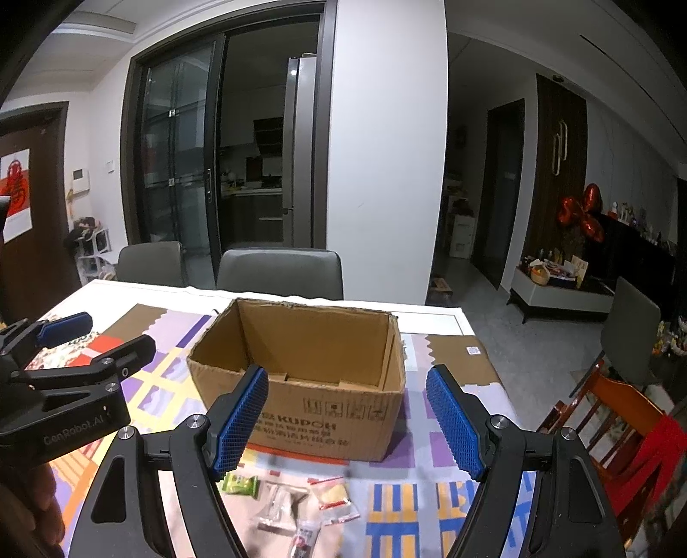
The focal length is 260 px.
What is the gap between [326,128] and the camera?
3.741ft

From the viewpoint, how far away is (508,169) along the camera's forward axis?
2260mm

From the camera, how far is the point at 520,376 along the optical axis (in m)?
1.399

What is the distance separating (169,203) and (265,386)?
6.387 ft

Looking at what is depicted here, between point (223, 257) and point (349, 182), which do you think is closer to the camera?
point (223, 257)

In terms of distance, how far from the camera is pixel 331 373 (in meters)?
0.414

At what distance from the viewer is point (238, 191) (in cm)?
322.8

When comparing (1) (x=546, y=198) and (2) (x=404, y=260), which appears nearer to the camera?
(2) (x=404, y=260)

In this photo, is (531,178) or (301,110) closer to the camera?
(301,110)

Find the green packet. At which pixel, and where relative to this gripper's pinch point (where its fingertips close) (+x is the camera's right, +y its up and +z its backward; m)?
[241,485], offset (-0.130, -0.195, -0.113)

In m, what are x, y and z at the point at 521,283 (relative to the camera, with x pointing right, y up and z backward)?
(1.559, 0.105, -2.016)

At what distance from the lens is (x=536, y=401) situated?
3.915 ft

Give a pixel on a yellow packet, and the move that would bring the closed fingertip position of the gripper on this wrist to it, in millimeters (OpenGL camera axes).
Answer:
(337,500), offset (-13, -203, -112)

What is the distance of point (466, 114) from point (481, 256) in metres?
2.118

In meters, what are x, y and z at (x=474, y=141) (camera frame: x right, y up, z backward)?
(1.775, 2.148, -2.937)

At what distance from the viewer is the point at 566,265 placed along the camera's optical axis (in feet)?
6.111

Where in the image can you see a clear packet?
(281, 504)

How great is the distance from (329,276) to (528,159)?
7.786 feet

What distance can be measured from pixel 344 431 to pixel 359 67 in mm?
1475

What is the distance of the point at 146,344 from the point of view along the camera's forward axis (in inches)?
5.01
